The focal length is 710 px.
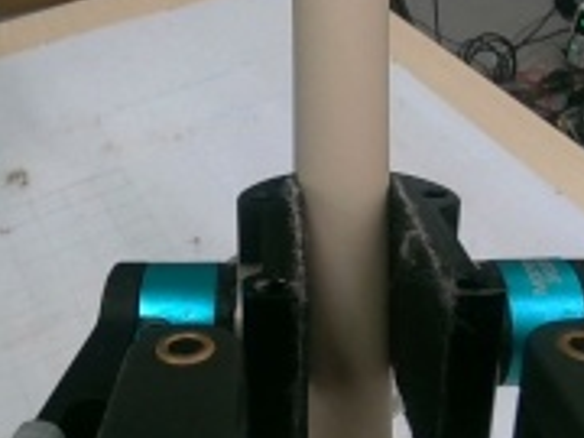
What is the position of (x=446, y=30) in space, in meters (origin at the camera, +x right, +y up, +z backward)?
(0.407, 0.500, -1.877)

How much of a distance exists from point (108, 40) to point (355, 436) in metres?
0.62

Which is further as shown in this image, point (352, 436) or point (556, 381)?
point (352, 436)

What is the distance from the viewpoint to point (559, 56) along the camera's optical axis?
178.5 centimetres

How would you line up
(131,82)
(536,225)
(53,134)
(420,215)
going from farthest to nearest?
(131,82) > (53,134) > (536,225) > (420,215)

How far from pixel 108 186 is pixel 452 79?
0.31m

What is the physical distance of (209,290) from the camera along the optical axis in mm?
83

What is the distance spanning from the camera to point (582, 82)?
1.65 meters

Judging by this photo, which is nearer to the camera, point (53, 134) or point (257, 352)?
point (257, 352)

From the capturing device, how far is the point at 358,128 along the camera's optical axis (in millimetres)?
100

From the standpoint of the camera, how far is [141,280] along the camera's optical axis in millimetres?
84

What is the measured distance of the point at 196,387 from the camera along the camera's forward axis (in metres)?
0.06

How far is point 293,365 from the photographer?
0.08 m

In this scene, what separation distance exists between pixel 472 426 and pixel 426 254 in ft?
0.07

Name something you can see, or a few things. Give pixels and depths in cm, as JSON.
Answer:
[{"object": "handle", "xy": [342, 34], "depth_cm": 9.7}]

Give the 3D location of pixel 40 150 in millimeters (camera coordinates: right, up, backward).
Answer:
(-198, 54, -548)

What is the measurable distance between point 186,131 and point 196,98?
1.73 inches

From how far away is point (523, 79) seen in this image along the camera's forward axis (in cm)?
170.7
